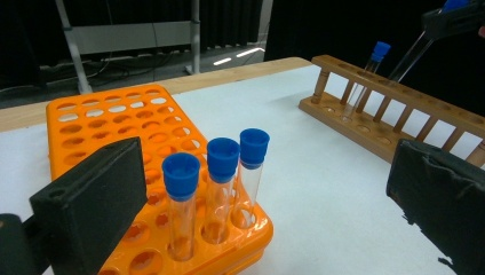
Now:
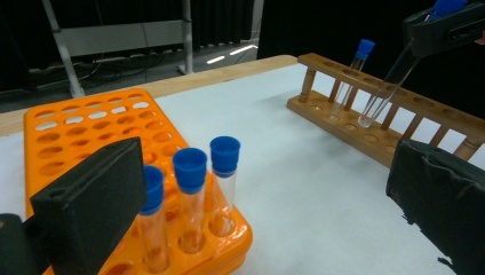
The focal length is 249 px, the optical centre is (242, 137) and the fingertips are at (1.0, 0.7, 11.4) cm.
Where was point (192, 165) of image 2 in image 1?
[226, 154]
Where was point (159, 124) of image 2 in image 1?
[176, 119]
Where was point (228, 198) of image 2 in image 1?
[251, 191]
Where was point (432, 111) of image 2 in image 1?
[448, 114]
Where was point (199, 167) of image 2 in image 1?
[232, 156]
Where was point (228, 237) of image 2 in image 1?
[248, 230]
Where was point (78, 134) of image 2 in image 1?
[99, 127]
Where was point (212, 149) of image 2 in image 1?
[241, 140]
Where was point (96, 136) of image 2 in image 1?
[117, 129]
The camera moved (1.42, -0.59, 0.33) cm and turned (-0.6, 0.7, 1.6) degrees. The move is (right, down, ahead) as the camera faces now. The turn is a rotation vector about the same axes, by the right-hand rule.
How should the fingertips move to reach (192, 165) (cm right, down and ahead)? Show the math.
Same point in image 1: (226, 154)
Lens distortion: small
Corrected for the turn = (226, 154) rotated by (0.6, -0.7, -1.6) degrees = (223, 152)
Shift in x = 223 - 192 = 31 px
Pixels from centre = 223 - 242 = -19 px
Depth = (focal length * move right - pixels from centre * move ahead) / shift = (249 * 1.42 - (-19) * 0.33) / 31 = (353.58 - (-6.27)) / 31 = 359.85 / 31 = 11.6 cm
Right of the camera = (x - centre x) * depth / focal length = (192 - 242) * 11.6 / 249 = -2.3 cm
Down from the camera = (y - centre y) * depth / focal length = (165 - 137) * 11.6 / 249 = 1.3 cm
Offset = (right, down, depth) - fingertips = (-2.3, 1.3, 11.6) - (1.0, 0.7, 11.4) = (-3.3, 0.6, 0.2) cm
If I closed now, would that point be between the fingertips? maybe
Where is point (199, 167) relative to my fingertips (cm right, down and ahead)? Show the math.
Same point in image 1: (232, 156)
Lens distortion: small
Corrected for the turn = (232, 156) rotated by (0.6, -0.7, -1.6) degrees = (229, 154)
Shift in x = 229 - 199 = 30 px
Pixels from centre = 229 - 242 = -13 px
Depth = (focal length * move right - pixels from centre * move ahead) / shift = (249 * 1.42 - (-13) * 0.33) / 30 = (353.58 - (-4.29)) / 30 = 357.87 / 30 = 11.9 cm
Right of the camera = (x - centre x) * depth / focal length = (199 - 242) * 11.9 / 249 = -2.1 cm
Down from the camera = (y - centre y) * depth / focal length = (167 - 137) * 11.9 / 249 = 1.4 cm
Offset = (right, down, depth) - fingertips = (-2.1, 1.4, 11.9) - (1.0, 0.7, 11.4) = (-3.1, 0.7, 0.5) cm
If I closed now, would that point be between the fingertips? maybe
